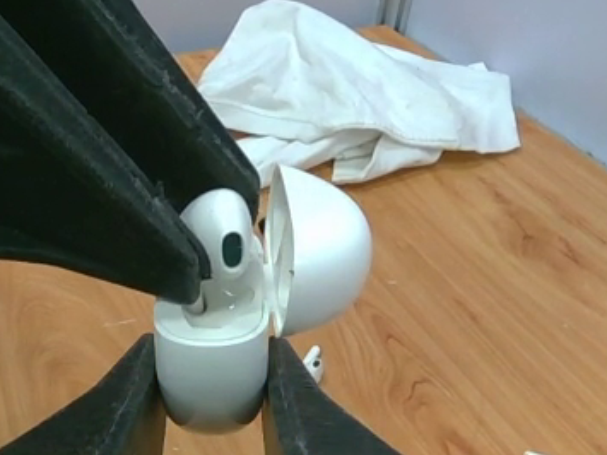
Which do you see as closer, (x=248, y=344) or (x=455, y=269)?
(x=248, y=344)

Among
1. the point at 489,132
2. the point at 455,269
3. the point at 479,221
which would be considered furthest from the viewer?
the point at 489,132

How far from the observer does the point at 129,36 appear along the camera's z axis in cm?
11.1

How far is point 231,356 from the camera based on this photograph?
108 mm

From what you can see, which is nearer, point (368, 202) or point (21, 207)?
point (21, 207)

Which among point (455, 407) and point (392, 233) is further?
point (392, 233)

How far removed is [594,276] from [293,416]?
1.627 ft

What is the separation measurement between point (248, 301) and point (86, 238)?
3.0 centimetres

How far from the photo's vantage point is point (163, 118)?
11.4cm

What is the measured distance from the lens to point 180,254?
4.27 inches

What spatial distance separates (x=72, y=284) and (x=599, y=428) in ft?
1.170

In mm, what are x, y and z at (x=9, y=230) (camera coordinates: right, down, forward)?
(-53, 0, 117)

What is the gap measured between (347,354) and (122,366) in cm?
33.0

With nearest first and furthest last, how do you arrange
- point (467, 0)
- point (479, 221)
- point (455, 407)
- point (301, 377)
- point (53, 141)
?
point (53, 141)
point (301, 377)
point (455, 407)
point (479, 221)
point (467, 0)

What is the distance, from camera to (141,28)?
114 mm

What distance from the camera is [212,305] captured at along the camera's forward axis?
0.374 ft

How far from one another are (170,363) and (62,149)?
3.9 cm

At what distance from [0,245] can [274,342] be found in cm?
5.7

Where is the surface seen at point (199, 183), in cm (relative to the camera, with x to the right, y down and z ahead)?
(-1.9, -0.8, 12.0)

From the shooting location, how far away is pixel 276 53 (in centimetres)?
66.6

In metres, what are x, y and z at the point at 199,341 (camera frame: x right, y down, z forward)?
(-0.017, 0.019, 0.107)

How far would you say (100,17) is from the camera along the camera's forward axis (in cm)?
10.6

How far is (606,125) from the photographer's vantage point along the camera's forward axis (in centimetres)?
70.9
